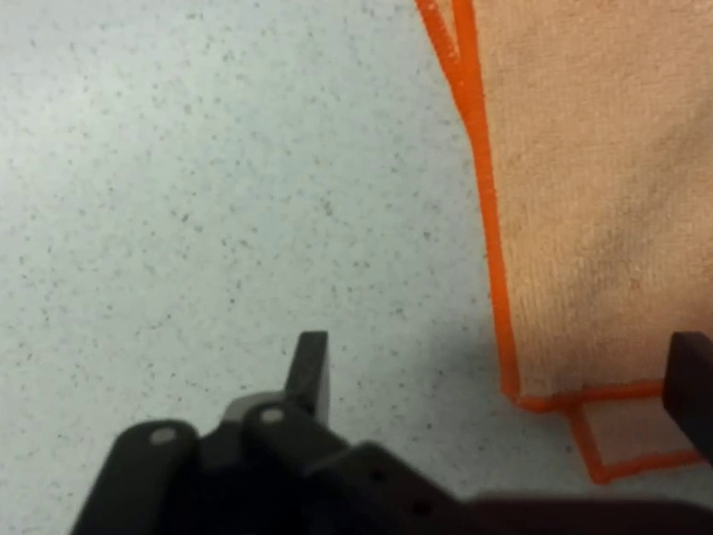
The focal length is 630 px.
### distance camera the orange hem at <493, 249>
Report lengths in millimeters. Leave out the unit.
198

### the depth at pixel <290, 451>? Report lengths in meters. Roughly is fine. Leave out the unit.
0.10

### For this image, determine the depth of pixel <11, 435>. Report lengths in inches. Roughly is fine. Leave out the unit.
10

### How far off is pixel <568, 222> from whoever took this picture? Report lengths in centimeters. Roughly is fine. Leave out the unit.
19

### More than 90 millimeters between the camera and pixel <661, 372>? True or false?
true

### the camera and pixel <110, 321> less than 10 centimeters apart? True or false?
false

